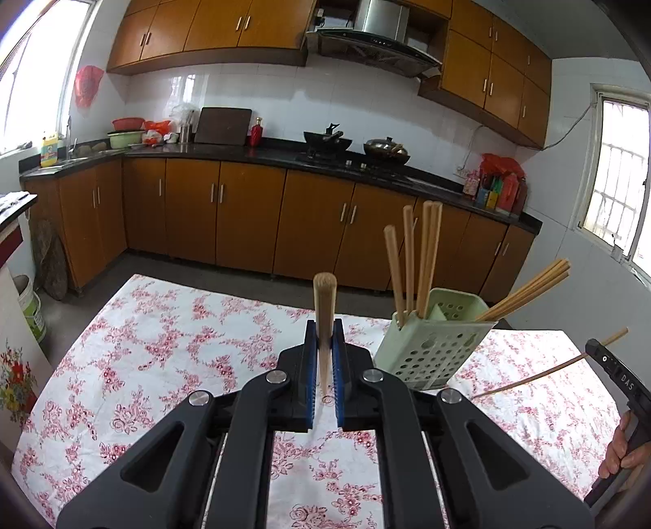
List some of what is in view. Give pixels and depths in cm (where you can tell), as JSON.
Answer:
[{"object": "pale green perforated holder", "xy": [431, 346], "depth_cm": 26.8}, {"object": "wooden chopstick", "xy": [324, 293]}, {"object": "floral tablecloth", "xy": [163, 346], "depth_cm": 29.0}, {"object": "white bucket", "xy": [31, 305]}]

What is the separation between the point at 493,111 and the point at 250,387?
206.0cm

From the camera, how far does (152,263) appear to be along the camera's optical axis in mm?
1471

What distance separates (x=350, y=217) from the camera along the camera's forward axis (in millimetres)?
1419

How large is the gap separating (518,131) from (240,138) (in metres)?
2.154

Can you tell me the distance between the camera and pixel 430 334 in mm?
253

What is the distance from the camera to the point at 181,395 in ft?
0.777

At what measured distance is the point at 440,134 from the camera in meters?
1.690

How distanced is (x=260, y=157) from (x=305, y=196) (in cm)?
34.3

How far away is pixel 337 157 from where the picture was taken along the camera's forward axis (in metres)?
1.514

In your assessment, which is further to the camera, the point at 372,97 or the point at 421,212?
the point at 372,97

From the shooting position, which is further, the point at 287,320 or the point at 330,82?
the point at 330,82

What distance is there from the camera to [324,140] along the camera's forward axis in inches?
53.07

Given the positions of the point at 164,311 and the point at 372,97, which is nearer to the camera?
the point at 164,311

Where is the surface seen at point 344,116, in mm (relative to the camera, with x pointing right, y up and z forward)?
(147, 1101, 1631)

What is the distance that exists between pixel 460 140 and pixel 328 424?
2212mm

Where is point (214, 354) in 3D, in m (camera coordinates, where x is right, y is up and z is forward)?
(-0.153, -0.125, 0.308)

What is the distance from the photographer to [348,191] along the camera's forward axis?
1.347 meters
